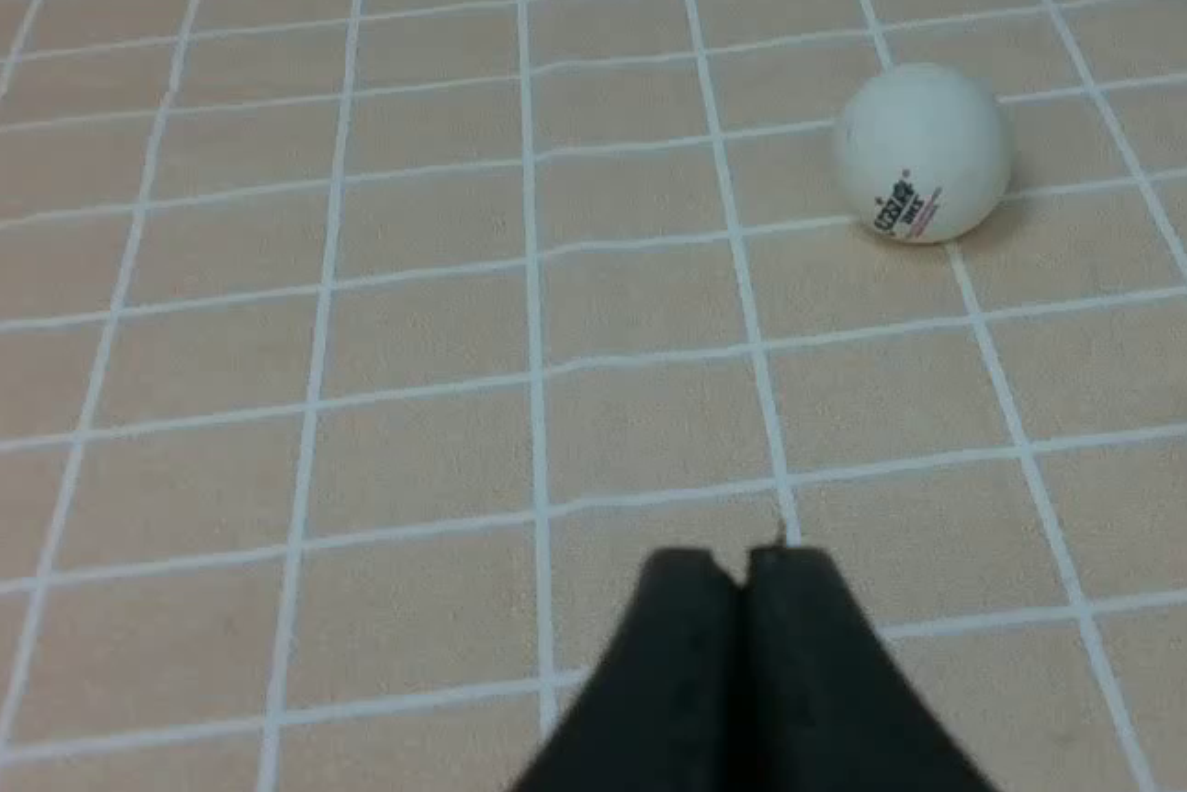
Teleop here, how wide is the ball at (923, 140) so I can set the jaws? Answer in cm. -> 3.9
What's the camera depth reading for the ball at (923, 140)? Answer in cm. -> 35.4
